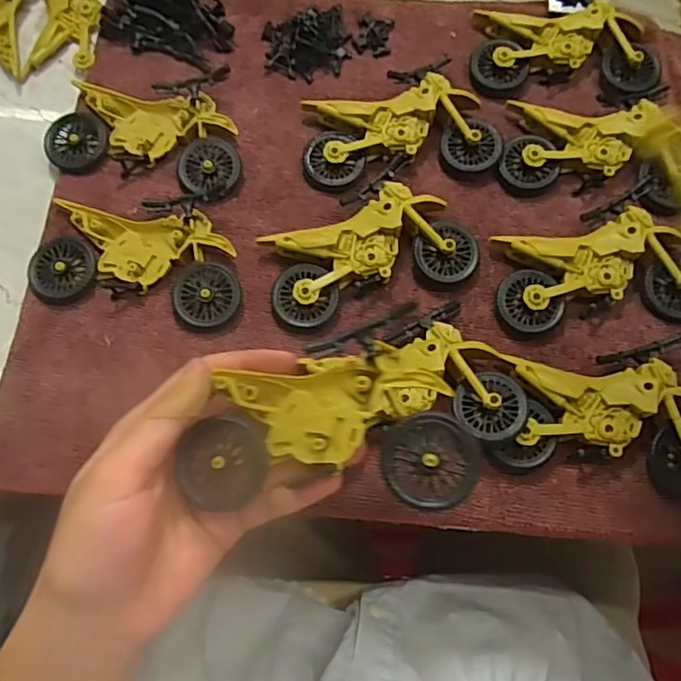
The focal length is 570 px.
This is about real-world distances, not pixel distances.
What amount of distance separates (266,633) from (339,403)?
0.808 ft

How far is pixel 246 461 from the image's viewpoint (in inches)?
9.19

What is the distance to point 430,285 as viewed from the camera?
32.8 centimetres

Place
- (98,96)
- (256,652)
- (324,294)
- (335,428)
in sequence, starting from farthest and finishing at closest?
(256,652), (98,96), (324,294), (335,428)

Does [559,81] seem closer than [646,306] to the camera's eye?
No

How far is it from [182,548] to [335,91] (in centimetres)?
28.3

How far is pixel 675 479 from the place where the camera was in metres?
0.290

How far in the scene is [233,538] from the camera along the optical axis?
0.250 m

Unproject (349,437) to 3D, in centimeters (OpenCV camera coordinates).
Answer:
(0.3, 3.9, 23.1)

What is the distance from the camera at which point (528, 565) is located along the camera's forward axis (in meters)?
0.566

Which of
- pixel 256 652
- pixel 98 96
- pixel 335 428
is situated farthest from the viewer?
pixel 256 652

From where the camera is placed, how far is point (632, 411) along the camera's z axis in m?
0.293

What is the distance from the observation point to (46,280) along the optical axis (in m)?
0.319

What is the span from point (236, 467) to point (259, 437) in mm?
15

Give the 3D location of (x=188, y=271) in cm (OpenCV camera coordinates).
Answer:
(-8.4, -3.8, 31.8)

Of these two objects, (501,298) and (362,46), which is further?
(362,46)

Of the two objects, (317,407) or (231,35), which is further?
(231,35)

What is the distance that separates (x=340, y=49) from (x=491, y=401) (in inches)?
9.72

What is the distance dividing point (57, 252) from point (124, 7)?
0.166 meters

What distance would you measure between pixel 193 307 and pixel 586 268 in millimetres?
217

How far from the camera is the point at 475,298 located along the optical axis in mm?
327

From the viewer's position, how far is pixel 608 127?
0.340 m

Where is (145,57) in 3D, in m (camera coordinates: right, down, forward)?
(-0.126, -0.183, 0.371)
